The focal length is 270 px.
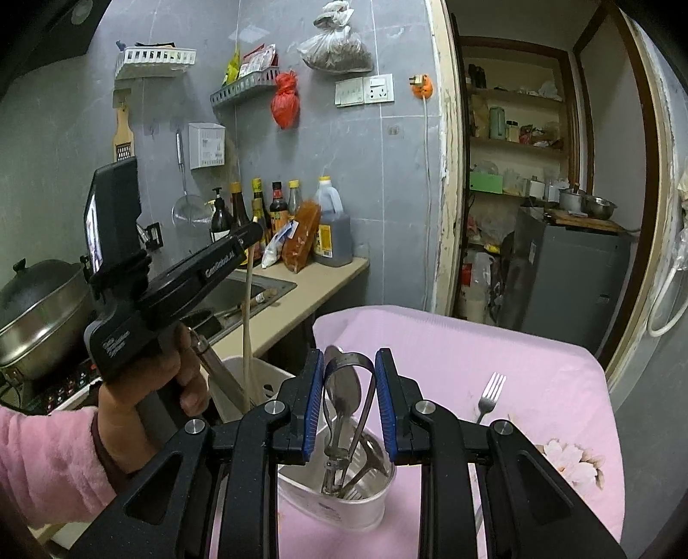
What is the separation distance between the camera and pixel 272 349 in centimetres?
57.0

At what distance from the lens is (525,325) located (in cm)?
97.1

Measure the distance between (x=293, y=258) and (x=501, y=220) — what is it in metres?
1.58

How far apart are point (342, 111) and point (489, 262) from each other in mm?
1300

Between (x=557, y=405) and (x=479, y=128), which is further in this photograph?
(x=479, y=128)

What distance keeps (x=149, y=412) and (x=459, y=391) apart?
1.183 ft

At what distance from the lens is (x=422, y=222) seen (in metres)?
0.68

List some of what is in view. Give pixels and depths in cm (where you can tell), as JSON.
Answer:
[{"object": "chopstick", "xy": [246, 317]}, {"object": "white holder", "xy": [275, 379]}, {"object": "doorway", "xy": [538, 172], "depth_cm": 138.1}, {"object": "beige counter", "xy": [301, 293], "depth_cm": 61.8}, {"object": "pink cloth", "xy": [538, 379], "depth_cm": 31.7}, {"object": "fork", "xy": [490, 394], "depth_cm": 31.8}]

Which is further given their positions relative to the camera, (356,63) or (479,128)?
(479,128)

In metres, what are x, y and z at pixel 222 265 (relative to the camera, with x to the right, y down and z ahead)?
(-0.074, -0.015, 0.145)

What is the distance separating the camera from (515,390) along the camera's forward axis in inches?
12.31

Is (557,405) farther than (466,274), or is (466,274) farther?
(466,274)

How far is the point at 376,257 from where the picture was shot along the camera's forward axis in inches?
30.97

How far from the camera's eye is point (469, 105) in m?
1.35

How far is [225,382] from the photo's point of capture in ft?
0.70

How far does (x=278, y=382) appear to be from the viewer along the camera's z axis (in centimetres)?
23.5

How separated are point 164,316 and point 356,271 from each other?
637 millimetres

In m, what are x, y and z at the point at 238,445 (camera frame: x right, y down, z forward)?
(-0.029, 0.041, 0.057)
